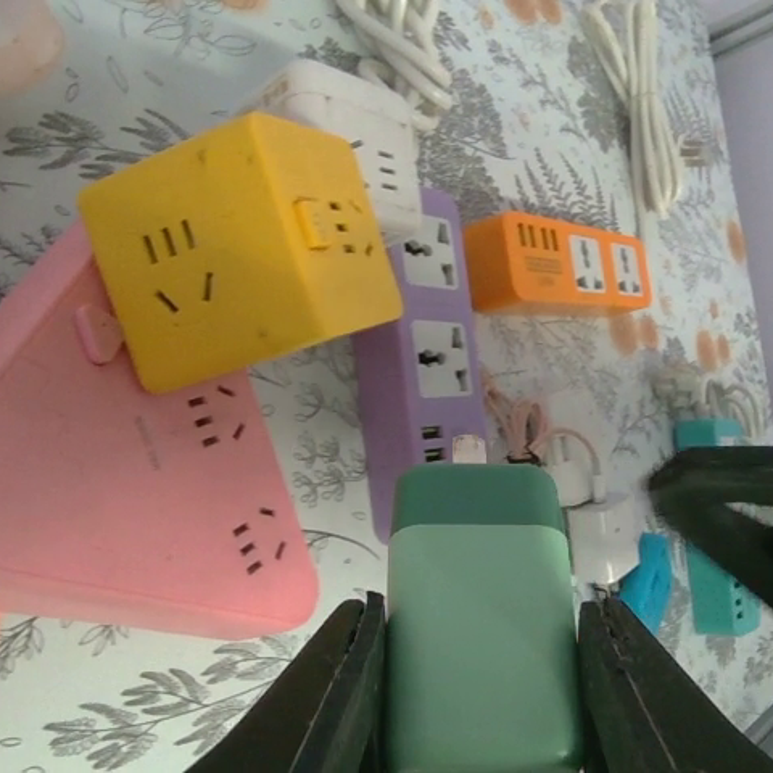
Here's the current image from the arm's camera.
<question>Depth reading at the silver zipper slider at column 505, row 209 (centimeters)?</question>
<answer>no silver zipper slider visible</answer>
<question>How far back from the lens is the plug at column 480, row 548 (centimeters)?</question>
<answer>10.0 cm</answer>
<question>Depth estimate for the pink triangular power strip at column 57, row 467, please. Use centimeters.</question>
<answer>16.6 cm</answer>
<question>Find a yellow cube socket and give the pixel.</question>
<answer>column 234, row 240</answer>
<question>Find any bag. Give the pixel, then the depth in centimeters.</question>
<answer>no bag visible</answer>
